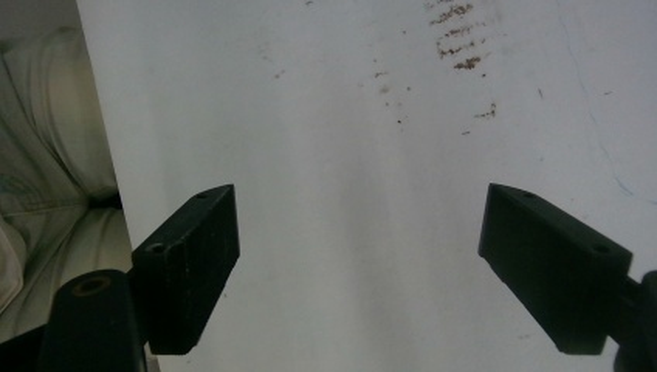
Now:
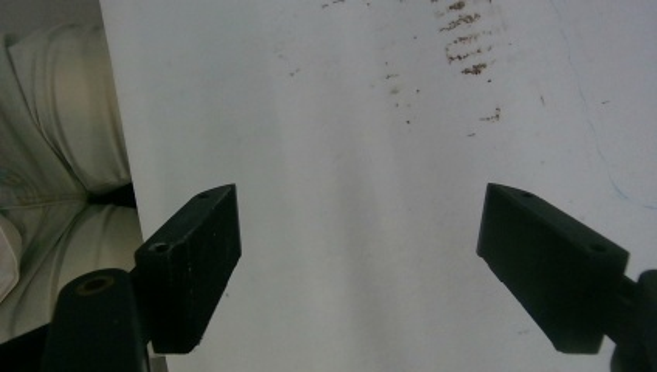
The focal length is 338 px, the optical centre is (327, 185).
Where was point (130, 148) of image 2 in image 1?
[118, 156]
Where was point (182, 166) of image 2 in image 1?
[169, 174]
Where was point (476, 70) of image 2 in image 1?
[469, 64]
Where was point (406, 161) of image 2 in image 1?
[398, 163]
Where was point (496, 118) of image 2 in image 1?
[492, 114]
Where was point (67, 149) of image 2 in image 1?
[65, 155]
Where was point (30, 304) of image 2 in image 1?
[35, 310]
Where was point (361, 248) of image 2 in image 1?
[353, 253]
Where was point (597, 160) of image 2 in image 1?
[599, 155]
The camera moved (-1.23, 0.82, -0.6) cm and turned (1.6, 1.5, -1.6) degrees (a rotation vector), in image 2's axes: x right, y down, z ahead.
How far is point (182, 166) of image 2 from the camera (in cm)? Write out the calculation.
In image 1: (169, 174)
Lens distortion: small
With the camera's turn undone = (169, 174) rotated by (-1.6, -1.5, 1.6) degrees = (158, 179)
Shift in x = 158 - 182 = -24 px
Pixels from centre = 158 - 327 = -169 px
Depth = (focal length * move right - pixels from centre * move ahead) / shift = (338 * (-1.23) - (-169) * (-0.6)) / (-24) = (-415.74 - 101.4) / (-24) = -517.14 / (-24) = 21.5 cm
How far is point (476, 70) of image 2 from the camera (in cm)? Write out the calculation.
In image 1: (469, 64)
Lens distortion: small
With the camera's turn undone = (469, 64) rotated by (-1.6, -1.5, 1.6) degrees = (461, 80)
Shift in x = 461 - 476 = -15 px
Pixels from centre = 461 - 327 = 134 px
Depth = (focal length * move right - pixels from centre * move ahead) / shift = (338 * (-1.23) - 134 * (-0.6)) / (-15) = (-415.74 - (-80.4)) / (-15) = -335.34 / (-15) = 22.4 cm
